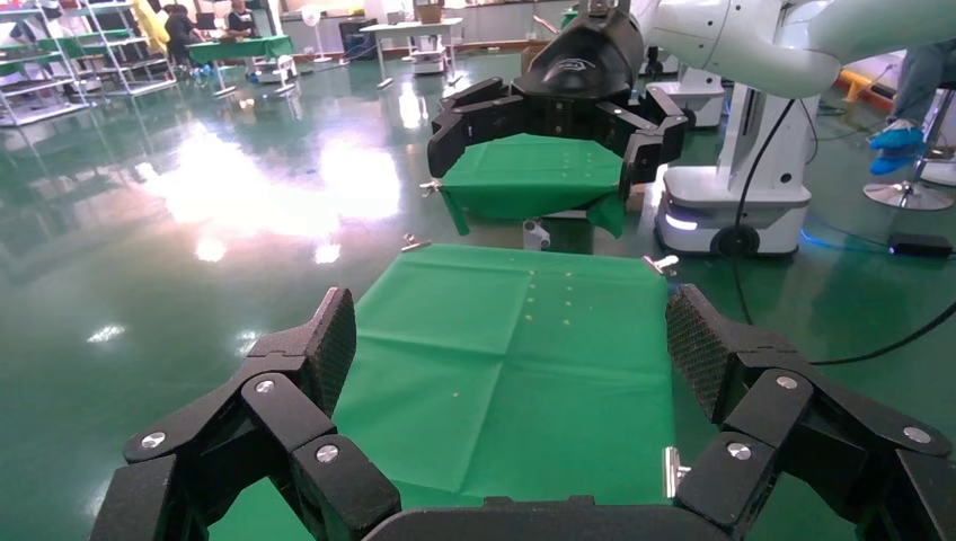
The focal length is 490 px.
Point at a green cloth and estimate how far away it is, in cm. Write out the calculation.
Position in the image: (270, 47)
Opposite edges: (190, 54), (292, 45)
Apparent span = sqrt((292 - 190)^2 + (54 - 45)^2) = 102 px
Real span ≈ 104.1 cm
Distance = focal length * real span / apparent span = 490 * 104.1 / 102 = 500.1 cm
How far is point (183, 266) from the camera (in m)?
1.94
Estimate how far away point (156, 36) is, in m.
5.23
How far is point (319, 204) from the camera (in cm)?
241.7
